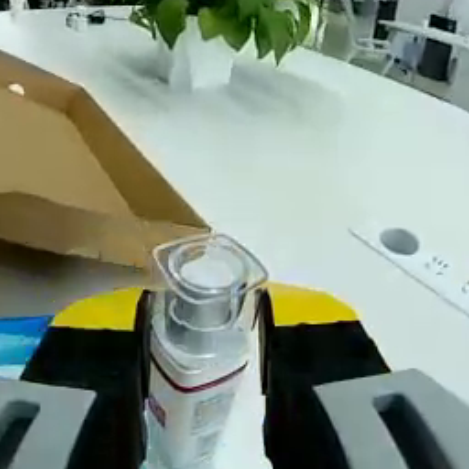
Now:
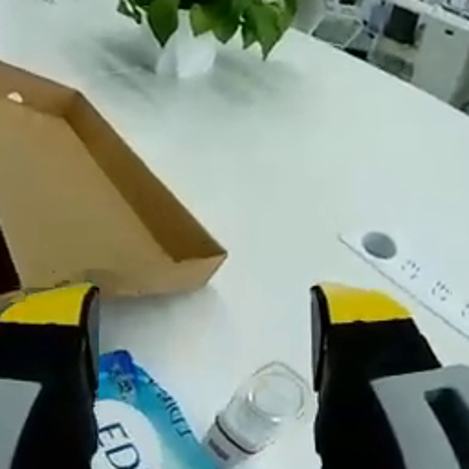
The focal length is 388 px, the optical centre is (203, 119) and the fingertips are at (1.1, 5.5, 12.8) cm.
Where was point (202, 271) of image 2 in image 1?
[176, 240]
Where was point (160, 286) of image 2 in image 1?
[129, 254]
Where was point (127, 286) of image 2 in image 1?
[85, 246]
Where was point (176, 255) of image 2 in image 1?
[145, 217]
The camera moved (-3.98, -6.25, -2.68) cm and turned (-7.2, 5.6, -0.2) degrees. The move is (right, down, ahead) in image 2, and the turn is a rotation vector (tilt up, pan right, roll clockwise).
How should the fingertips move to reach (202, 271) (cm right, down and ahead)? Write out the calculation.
Same point in image 1: (176, 240)
Lens distortion: small
Without the rotation = (176, 240) rotated by (7.2, -5.6, 0.2) degrees = (139, 189)
Shift in y = 189 - 271 = -82 px
Pixels from centre = 189 - 119 = 70 px
Depth = (focal length × move down - pixels from centre × move ahead) / shift = (388 × (-6.25) - 70 × (-2.68)) / (-82) = (-2425 - (-187.6)) / (-82) = -2237.4 / (-82) = 27.3 cm
Right of the camera ≈ -0.1 cm
Down from the camera ≈ 11.3 cm
From the fingertips = (right, down, depth) - fingertips = (-0.1, 11.3, 27.3) - (1.1, 5.5, 12.8) = (-1.2, 5.8, 14.5) cm
If I closed now, would that point be between the fingertips? no
